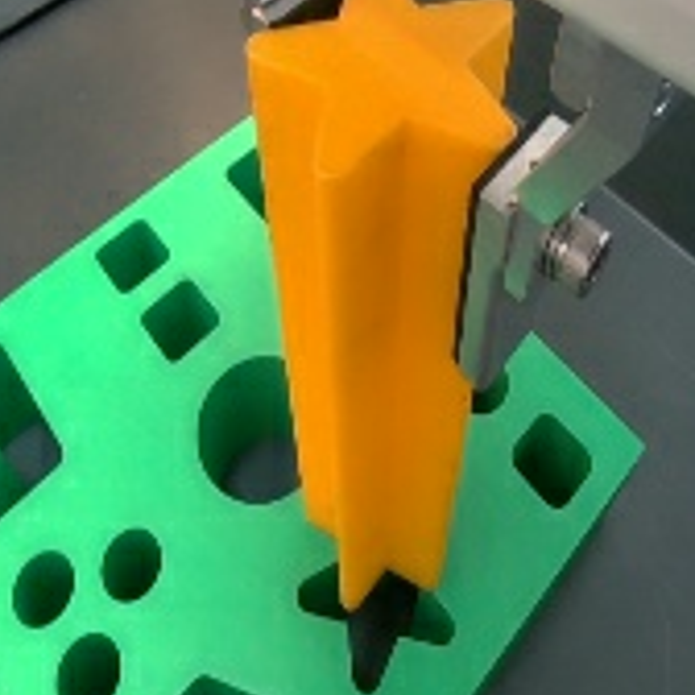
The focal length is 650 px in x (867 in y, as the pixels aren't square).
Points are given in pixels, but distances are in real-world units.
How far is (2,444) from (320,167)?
26.2 centimetres

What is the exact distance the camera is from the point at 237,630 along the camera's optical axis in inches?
8.76

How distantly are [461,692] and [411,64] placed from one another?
15.8 centimetres

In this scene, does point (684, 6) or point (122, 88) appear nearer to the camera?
point (684, 6)

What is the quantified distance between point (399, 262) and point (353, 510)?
0.064 m

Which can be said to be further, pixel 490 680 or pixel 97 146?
pixel 97 146

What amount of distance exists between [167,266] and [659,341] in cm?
25.4

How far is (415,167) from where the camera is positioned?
0.389 feet

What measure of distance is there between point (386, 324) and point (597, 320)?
0.242 meters

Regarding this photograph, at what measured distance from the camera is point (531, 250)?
0.105 m

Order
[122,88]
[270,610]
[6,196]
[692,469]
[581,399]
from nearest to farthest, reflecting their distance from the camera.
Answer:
[270,610], [581,399], [692,469], [6,196], [122,88]

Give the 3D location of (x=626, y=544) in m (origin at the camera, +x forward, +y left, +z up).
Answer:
(0.289, -0.128, -0.068)

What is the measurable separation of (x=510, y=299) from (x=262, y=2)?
0.217 ft

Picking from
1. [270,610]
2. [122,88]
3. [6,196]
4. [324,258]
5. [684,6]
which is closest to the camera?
[684,6]

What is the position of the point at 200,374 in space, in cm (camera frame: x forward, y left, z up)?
(27.1, 6.1, -0.9)

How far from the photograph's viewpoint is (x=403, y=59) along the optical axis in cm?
12.4

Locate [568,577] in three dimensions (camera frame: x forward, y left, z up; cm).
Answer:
(28.3, -9.9, -7.7)

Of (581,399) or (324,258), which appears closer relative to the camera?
(324,258)

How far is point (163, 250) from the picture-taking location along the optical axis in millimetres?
310

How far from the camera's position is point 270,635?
0.727 ft

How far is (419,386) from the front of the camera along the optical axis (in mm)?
153

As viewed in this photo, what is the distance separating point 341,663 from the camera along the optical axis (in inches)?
8.54

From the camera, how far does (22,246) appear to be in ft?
1.215
